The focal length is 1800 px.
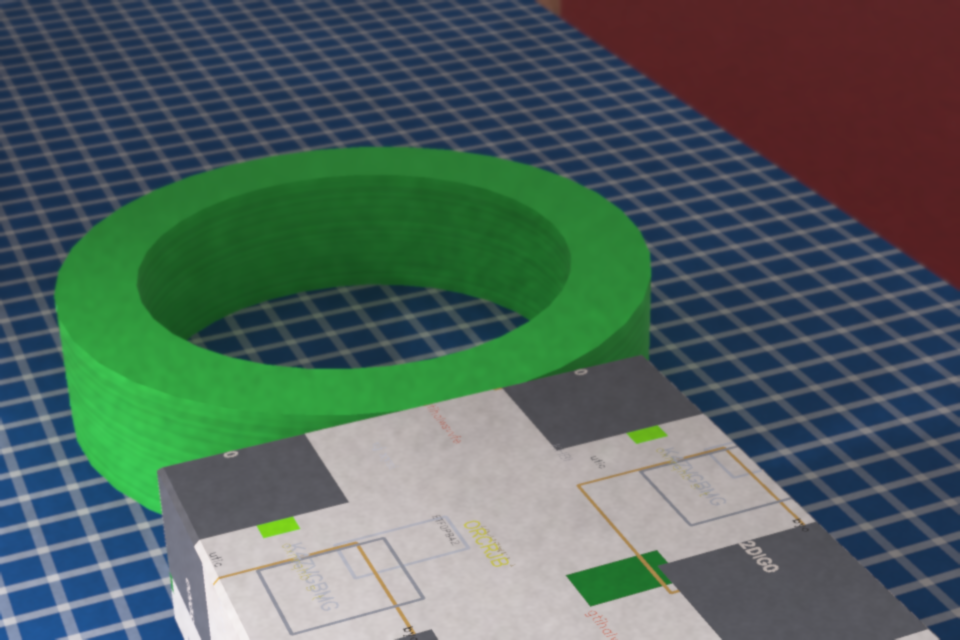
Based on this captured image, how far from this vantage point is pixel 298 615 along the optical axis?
221 mm

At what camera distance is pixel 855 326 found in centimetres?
34.1

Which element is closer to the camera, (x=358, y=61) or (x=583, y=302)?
(x=583, y=302)

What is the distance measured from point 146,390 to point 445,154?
0.100m

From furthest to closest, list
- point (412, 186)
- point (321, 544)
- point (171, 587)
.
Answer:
point (412, 186) → point (171, 587) → point (321, 544)

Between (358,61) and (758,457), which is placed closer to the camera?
(758,457)

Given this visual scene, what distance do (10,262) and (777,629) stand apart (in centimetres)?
21.1

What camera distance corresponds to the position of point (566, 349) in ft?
0.940

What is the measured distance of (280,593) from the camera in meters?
0.226

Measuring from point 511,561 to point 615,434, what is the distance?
1.34 inches

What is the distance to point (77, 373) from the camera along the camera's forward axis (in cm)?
29.6

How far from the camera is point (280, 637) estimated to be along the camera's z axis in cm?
21.8

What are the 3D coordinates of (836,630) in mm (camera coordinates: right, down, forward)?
(43, 37, 217)

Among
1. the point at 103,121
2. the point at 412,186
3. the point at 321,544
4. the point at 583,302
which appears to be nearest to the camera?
the point at 321,544

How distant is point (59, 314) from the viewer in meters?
0.300

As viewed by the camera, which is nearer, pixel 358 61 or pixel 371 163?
pixel 371 163

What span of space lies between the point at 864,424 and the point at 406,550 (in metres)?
0.109

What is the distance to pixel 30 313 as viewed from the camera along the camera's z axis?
353 millimetres

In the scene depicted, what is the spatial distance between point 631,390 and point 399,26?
253mm

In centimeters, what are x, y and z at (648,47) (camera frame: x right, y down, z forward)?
(21.1, -34.1, 224.5)

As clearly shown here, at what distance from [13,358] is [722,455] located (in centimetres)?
14.9

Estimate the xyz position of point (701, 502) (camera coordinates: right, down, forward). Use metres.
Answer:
(0.030, 0.025, 0.241)

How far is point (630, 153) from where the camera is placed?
417mm
